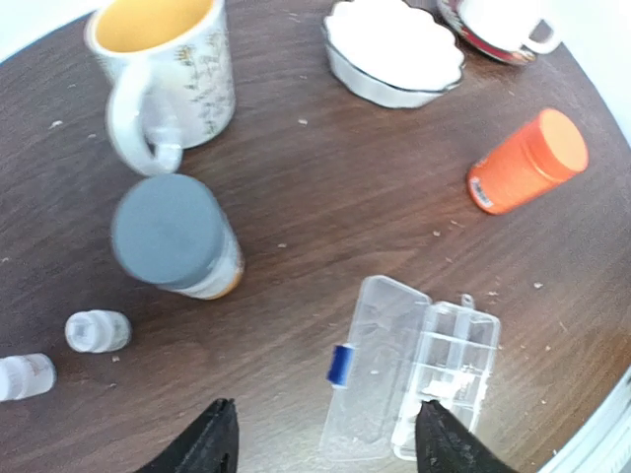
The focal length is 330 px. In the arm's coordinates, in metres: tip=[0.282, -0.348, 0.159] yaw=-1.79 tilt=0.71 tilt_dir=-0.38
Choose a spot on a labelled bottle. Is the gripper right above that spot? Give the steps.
Labelled bottle: at (544, 153)
Where the gripper would land: (300, 370)
Gap right in the picture ≈ 0.159 m
Gap up in the picture ≈ 0.141 m
Picture right, in the arm's axes = (cos(yaw), sin(yaw)) = (cos(-1.79), sin(-1.79)) = (-0.217, -0.976)
Picture up, in the arm's axes = (-sin(yaw), cos(yaw)) = (0.976, -0.217)
Move = gap right * picture right + gap up * picture up = 0.159 * (-0.217, -0.976) + 0.141 * (0.976, -0.217) = (0.103, -0.186) m
New position = tip + move = (0.282, -0.348) + (0.103, -0.186) = (0.385, -0.534) m
Length of the move = sqrt(0.103^2 + (-0.186)^2) = 0.213 m
Lined up (within 0.02 m)? 0.213 >= 0.02, so no
